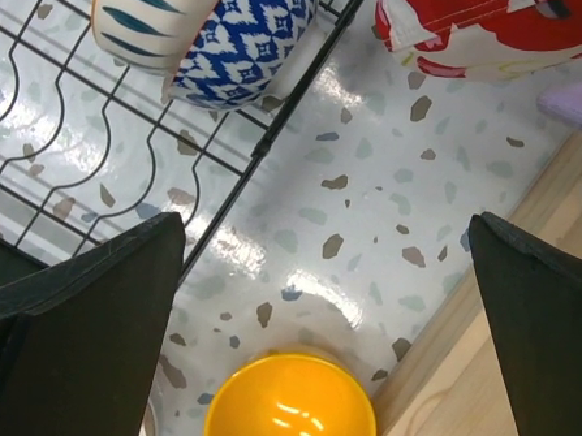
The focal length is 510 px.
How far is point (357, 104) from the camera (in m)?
0.37
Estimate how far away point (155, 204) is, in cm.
36.8
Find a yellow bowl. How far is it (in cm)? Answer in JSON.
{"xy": [291, 409], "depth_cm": 36.1}
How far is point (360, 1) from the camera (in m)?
0.34
